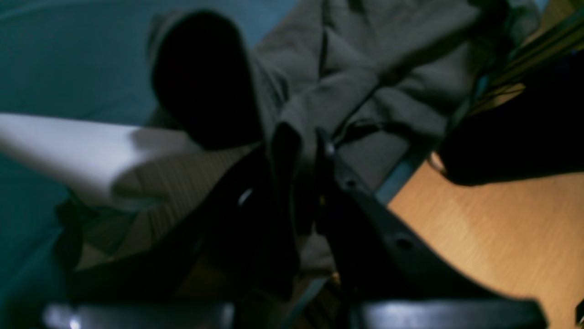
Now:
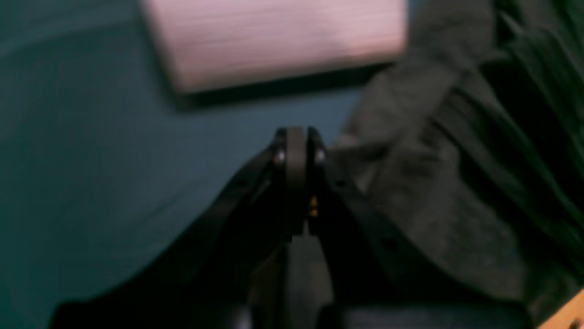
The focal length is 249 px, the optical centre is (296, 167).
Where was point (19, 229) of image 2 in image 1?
out of view
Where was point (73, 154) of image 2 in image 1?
[21, 76]
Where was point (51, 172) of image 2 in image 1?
out of view
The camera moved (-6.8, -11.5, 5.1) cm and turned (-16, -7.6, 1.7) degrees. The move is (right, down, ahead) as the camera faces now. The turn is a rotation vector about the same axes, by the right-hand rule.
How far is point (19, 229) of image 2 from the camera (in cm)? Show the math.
In image 1: out of view, so can't triangulate
Estimated depth ≈ 15.1 cm
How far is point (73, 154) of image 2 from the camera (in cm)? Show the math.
In image 1: (21, 76)
Lens distortion: too large to triangulate
Estimated depth ≈ 14.6 cm
